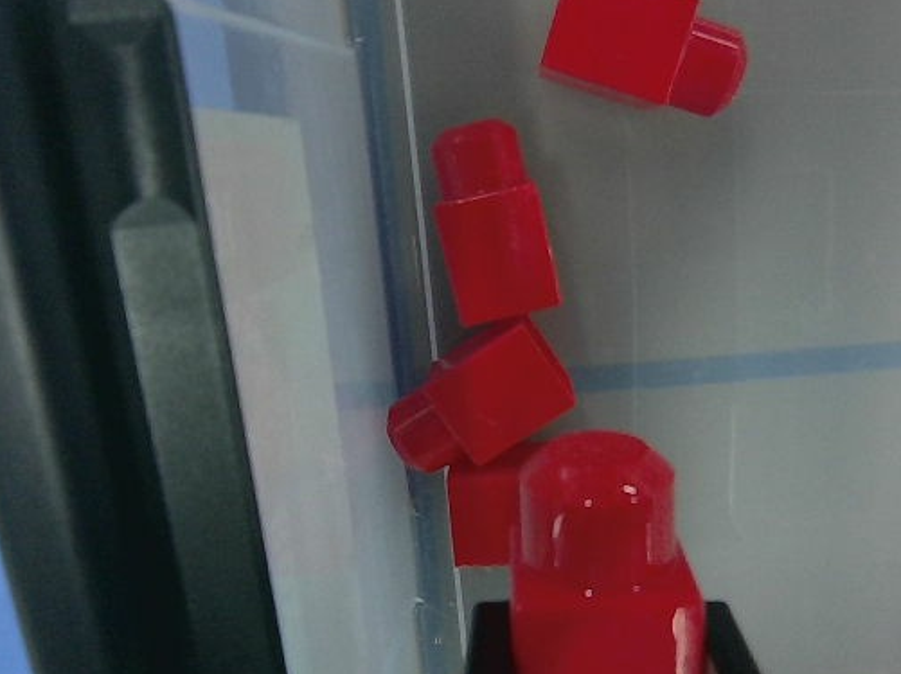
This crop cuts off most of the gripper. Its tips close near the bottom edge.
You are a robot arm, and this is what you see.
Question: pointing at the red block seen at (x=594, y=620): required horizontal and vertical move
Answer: Left 0.3 centimeters, up 1.7 centimeters.

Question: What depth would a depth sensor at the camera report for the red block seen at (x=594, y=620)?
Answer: 13.6 centimeters.

